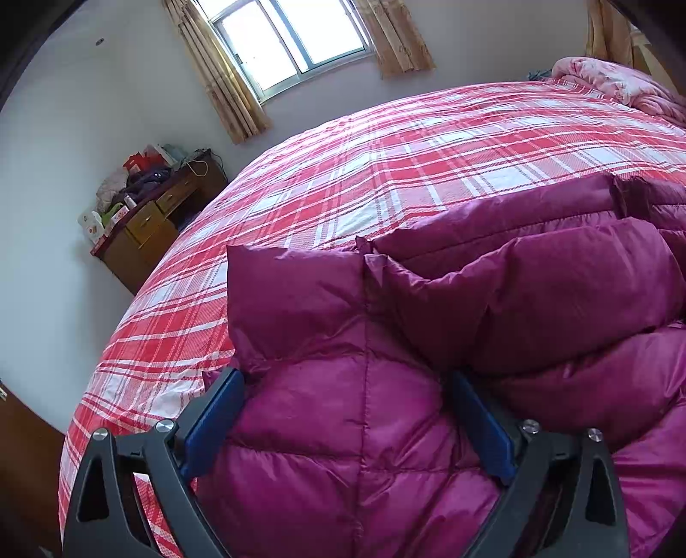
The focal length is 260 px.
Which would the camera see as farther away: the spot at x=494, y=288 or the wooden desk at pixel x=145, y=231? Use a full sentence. Between the spot at x=494, y=288 and the wooden desk at pixel x=145, y=231, the greater distance from the camera belongs to the wooden desk at pixel x=145, y=231.
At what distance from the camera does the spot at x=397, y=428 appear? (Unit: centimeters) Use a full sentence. The z-distance from the camera to the spot at x=397, y=428 is 8.2 centimeters.
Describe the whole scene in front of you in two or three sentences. My two gripper fingers, with blue pads, are at a puffy magenta quilted jacket lying on a bed with a red and white plaid cover. Behind the bed are a bright window with patterned curtains and a wooden desk piled with assorted items. A bundle of pink fabric lies at the far right end of the bed.
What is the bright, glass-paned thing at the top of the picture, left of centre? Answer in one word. Window
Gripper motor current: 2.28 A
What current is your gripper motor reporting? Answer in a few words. 2.28 A
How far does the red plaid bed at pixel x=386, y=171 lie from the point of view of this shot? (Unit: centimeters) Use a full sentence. Along the camera's viewing axis, the red plaid bed at pixel x=386, y=171 is 30.1 centimeters out.
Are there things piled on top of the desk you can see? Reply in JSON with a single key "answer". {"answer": "yes"}
